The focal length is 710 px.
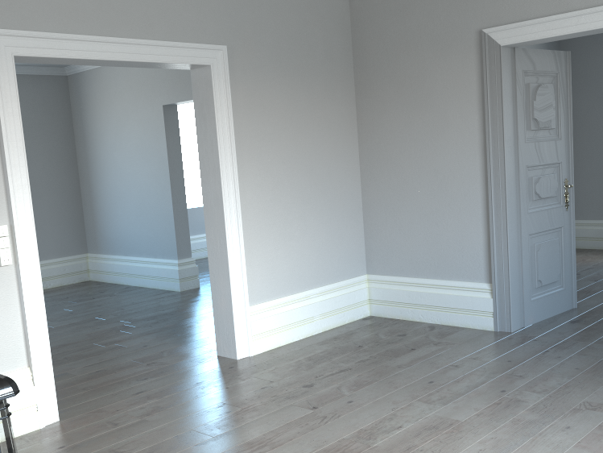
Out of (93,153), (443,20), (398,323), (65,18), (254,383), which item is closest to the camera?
(65,18)

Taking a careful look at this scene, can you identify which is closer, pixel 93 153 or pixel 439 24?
pixel 439 24

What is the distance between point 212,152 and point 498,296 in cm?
235

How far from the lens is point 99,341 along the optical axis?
5961mm

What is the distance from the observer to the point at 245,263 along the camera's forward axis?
517cm

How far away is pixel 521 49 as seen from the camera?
17.2 ft

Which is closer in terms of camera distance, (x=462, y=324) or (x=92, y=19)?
(x=92, y=19)

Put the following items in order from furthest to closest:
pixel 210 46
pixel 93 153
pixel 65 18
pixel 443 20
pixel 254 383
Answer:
pixel 93 153 > pixel 443 20 > pixel 210 46 > pixel 254 383 > pixel 65 18

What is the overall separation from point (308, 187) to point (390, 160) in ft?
2.45

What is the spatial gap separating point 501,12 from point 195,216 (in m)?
6.51

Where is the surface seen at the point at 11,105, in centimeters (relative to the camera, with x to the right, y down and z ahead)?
(-157, -65, 389)

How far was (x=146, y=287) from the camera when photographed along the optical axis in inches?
334

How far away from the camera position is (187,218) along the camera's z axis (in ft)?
26.7

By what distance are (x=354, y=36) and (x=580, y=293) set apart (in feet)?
9.91

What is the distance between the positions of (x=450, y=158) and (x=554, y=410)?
91.5 inches

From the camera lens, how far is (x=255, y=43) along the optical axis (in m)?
5.21

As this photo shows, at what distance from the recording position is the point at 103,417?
13.5 feet

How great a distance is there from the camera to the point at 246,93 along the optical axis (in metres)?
5.15

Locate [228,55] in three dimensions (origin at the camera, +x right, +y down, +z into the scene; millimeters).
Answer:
(-512, -1192, 5023)

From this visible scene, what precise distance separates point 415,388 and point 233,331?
1478 millimetres

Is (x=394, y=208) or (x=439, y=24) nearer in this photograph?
(x=439, y=24)

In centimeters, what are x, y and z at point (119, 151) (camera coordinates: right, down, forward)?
(-218, -90, 858)

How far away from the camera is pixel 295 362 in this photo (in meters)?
4.92
